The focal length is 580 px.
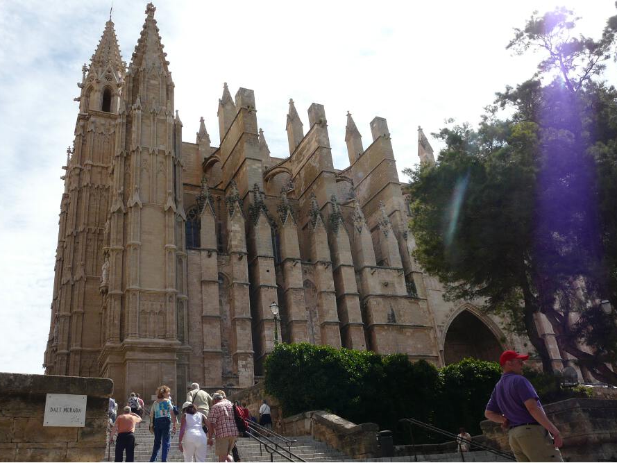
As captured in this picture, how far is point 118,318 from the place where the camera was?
19231 millimetres

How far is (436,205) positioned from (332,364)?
16.3ft

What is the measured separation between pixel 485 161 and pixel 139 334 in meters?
12.1

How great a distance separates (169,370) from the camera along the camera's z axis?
731 inches

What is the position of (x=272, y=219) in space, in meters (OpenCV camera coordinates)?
(-1.75, -0.57, 27.99)

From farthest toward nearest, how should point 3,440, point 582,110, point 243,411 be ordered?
1. point 582,110
2. point 243,411
3. point 3,440

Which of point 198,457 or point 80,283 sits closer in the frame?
point 198,457

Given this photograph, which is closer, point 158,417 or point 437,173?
point 158,417

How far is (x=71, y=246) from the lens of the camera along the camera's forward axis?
2601cm

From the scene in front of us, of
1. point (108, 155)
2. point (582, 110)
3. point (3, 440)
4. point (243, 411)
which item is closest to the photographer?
point (3, 440)

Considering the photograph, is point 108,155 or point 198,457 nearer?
point 198,457

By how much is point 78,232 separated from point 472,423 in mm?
18846

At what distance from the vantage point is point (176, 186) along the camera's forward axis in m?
22.6

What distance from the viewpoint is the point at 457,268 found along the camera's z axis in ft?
46.3

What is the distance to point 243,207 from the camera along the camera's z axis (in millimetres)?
26443

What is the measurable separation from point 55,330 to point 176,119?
10.4 metres

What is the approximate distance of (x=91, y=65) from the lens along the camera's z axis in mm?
32107

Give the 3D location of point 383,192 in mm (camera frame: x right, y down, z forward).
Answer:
(3860, -2000, 29597)

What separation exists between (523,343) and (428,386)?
14.2 metres

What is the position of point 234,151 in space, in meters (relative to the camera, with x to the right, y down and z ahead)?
(-3.62, -3.93, 28.45)

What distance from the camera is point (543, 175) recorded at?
12.0 metres

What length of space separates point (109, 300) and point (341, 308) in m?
10.1

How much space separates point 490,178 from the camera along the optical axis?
12678 millimetres
